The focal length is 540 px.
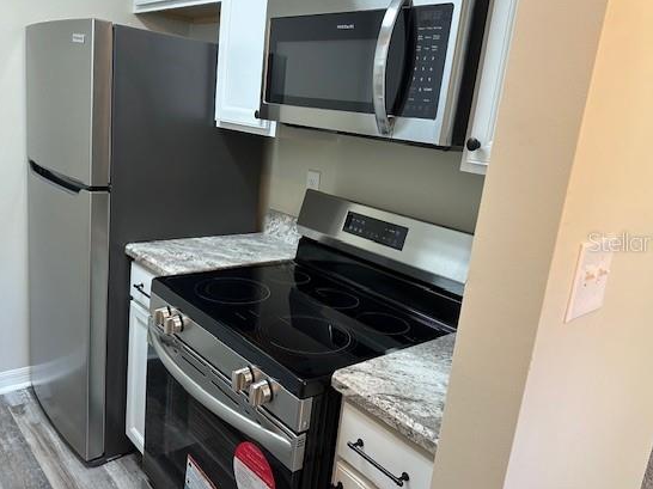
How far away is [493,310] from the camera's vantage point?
2.61ft

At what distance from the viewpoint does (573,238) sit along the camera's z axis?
0.75 meters

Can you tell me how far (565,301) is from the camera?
0.80 metres

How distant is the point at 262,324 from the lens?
4.73 ft

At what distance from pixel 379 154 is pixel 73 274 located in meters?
1.22

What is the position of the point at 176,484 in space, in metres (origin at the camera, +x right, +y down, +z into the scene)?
(-0.46, 0.73, 1.65)

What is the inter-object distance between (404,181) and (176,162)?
0.87 m

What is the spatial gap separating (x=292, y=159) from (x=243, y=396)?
47.7 inches

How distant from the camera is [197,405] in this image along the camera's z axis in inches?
60.0

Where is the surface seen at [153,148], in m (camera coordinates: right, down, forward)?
(-0.64, -0.35, 1.99)

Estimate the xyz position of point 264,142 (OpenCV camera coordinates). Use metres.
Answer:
(-0.27, -0.44, 2.35)

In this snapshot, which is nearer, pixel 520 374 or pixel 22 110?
pixel 520 374

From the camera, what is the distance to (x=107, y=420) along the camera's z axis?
6.92 feet

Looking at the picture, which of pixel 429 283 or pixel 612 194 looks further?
pixel 429 283

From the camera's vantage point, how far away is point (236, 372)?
1.30 m

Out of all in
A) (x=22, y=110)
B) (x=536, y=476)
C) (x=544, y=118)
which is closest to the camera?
(x=544, y=118)

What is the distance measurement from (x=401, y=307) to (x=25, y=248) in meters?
1.84

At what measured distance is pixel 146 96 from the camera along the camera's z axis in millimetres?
1925

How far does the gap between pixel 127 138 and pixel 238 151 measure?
1.58 ft

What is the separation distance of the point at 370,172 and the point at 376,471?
3.64ft

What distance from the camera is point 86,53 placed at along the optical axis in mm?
1799

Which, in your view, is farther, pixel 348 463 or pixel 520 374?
pixel 348 463

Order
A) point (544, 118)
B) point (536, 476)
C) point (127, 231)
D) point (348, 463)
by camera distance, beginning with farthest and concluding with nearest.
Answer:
point (127, 231) > point (348, 463) > point (536, 476) > point (544, 118)
